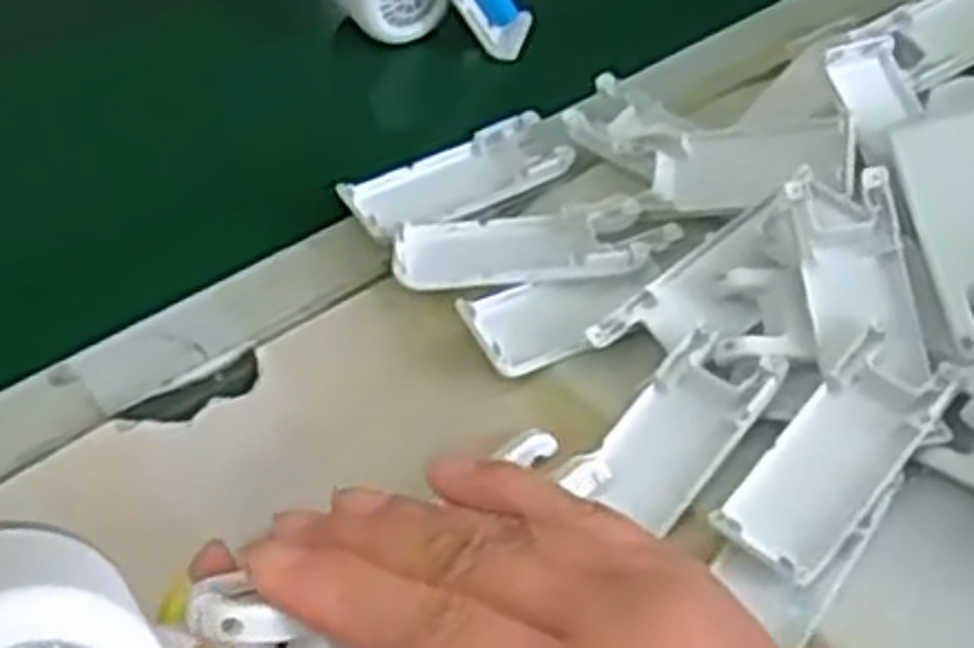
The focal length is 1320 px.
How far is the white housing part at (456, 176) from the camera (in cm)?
61.1
